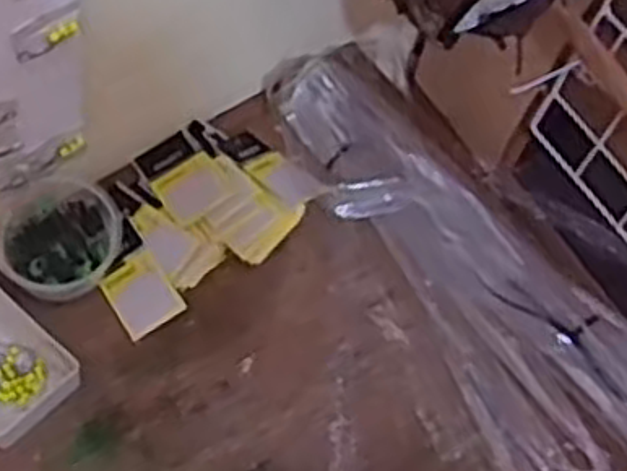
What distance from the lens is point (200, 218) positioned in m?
0.852

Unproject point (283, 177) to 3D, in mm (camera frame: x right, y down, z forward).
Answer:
(-26, -48, 894)

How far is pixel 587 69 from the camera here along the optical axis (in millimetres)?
876

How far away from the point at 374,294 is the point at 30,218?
28.4cm

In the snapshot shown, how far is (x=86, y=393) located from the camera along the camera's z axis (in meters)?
0.787

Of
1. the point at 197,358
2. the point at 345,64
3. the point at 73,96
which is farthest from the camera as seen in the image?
the point at 345,64

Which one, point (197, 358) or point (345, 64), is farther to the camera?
point (345, 64)

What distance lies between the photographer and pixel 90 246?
0.818 meters

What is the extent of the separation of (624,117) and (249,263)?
0.314m

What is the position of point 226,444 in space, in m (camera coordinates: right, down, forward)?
(-0.066, 0.160, 0.795)

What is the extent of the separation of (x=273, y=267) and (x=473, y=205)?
0.165 meters

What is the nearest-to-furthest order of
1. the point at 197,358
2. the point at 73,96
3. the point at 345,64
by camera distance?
the point at 73,96
the point at 197,358
the point at 345,64

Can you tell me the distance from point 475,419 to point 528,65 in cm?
30.6

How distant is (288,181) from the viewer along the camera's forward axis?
893 millimetres

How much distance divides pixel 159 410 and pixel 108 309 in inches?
3.58

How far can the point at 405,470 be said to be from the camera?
2.629 feet

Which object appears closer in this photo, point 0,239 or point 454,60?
point 0,239

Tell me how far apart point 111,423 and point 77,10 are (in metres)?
0.309

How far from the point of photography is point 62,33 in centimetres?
65.9

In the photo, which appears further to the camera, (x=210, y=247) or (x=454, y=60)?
(x=454, y=60)

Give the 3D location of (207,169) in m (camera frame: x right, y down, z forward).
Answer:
(-0.088, -0.054, 0.863)

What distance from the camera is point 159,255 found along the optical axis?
0.840 m

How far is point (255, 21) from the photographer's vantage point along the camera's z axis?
2.865 feet
